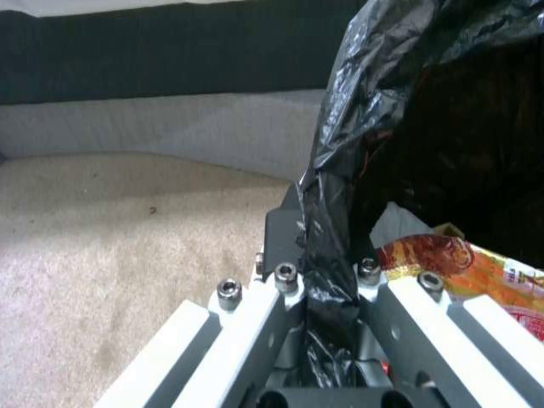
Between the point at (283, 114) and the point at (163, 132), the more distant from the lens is the point at (163, 132).
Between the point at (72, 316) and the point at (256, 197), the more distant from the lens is the point at (256, 197).
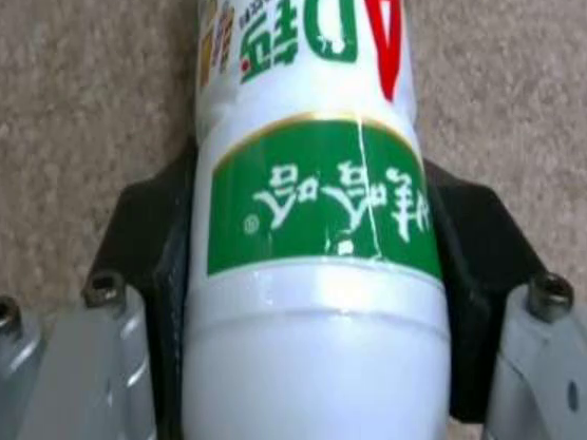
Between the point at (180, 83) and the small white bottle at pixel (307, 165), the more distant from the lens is the point at (180, 83).
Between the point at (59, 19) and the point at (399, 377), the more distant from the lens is the point at (59, 19).
